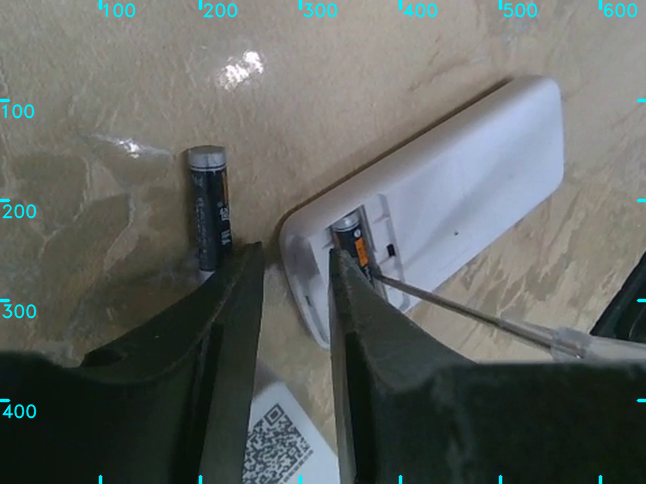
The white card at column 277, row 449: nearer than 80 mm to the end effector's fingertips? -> yes
